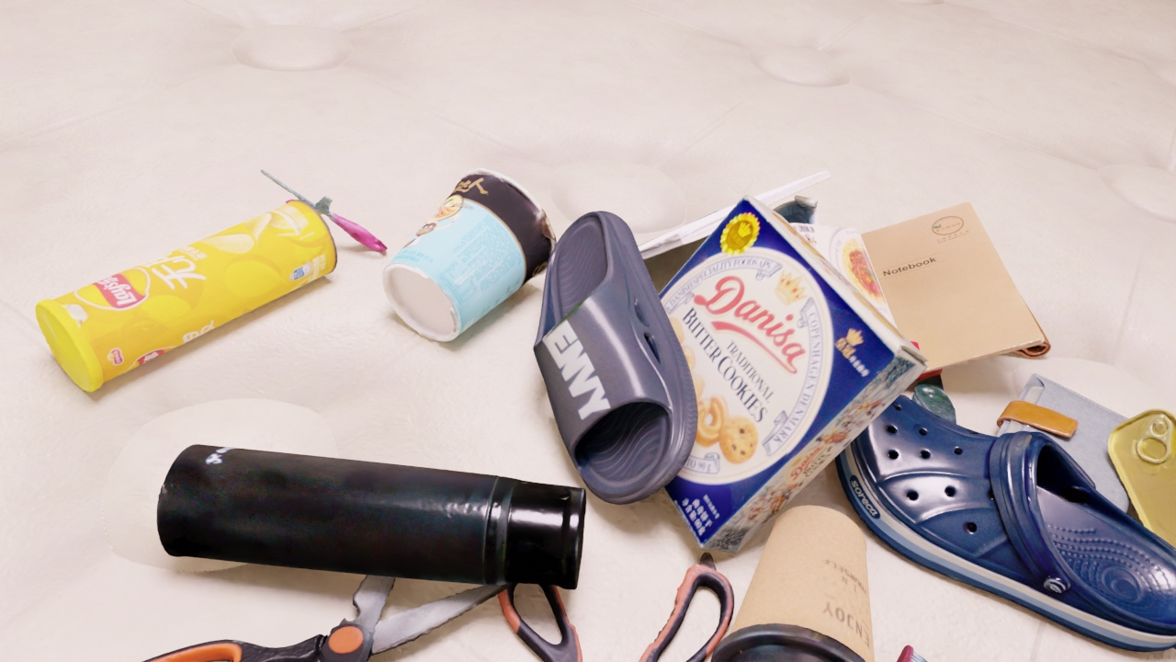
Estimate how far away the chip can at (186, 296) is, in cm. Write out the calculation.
Edges: (53, 355), (324, 220)
Actual size across the line of sight ≈ 23.7 cm
Apparent size = √((324 - 53)² + (355 - 220)²) = 303 px
Focal length ≈ 840 px
Distance = focal length × actual size / apparent size = 840 × 23.7 / 303 = 65.7 cm
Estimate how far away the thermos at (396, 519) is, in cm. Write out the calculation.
Edges: (158, 497), (582, 540)
Actual size across the line of sight ≈ 26.1 cm
Apparent size = √((582 - 158)² + (540 - 497)²) = 426 px
Distance = focal length × actual size / apparent size = 840 × 26.1 / 426 = 51.5 cm
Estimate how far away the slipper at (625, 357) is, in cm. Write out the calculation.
Edges: (568, 226), (657, 492)
Actual size across the line of sight ≈ 20.4 cm
Apparent size = √((657 - 568)² + (492 - 226)²) = 280 px
Distance = focal length × actual size / apparent size = 840 × 20.4 / 280 = 61.2 cm
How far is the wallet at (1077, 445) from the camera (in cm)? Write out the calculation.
Edges: (999, 421), (1130, 501)
Actual size across the line of sight ≈ 12.0 cm
Apparent size = √((1130 - 999)² + (501 - 421)²) = 153 px
Distance = focal length × actual size / apparent size = 840 × 12.0 / 153 = 65.9 cm
